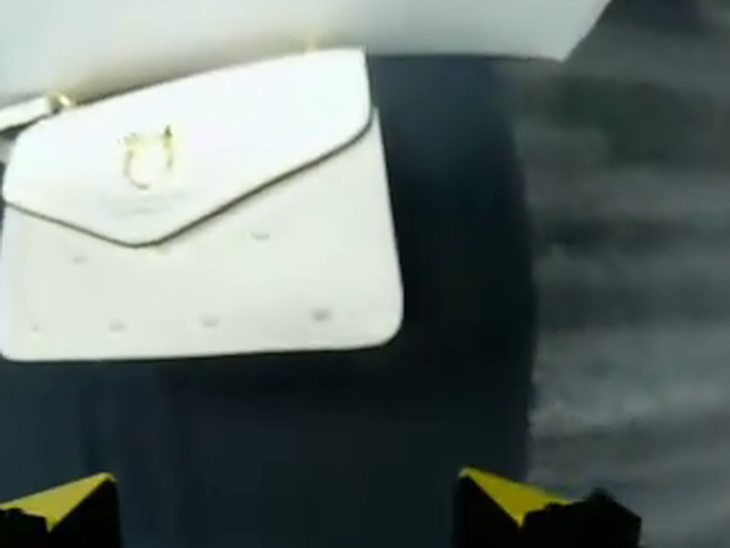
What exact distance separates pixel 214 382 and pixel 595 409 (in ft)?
0.67

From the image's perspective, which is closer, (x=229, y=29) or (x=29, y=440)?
(x=229, y=29)

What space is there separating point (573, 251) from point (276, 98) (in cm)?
16.2

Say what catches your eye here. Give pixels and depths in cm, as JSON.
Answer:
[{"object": "bag", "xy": [198, 229], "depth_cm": 17.8}]

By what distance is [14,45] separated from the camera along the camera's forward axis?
0.17m

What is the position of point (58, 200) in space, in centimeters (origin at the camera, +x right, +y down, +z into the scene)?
(-13.9, -3.6, 18.2)

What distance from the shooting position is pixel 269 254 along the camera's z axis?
17.6cm

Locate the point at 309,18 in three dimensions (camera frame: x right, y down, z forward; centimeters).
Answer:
(-2.3, -12.9, 21.2)

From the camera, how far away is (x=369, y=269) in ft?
0.57

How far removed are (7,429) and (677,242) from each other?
0.44m

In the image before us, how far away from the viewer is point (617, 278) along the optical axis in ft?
0.74

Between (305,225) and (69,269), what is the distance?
0.358 ft

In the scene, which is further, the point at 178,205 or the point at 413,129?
the point at 413,129

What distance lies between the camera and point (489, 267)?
0.757 ft

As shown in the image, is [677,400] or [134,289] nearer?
[134,289]

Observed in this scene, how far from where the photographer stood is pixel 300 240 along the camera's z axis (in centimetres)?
17.6

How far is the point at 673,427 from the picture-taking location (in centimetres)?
21.6

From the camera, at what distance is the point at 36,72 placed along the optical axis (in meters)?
0.20
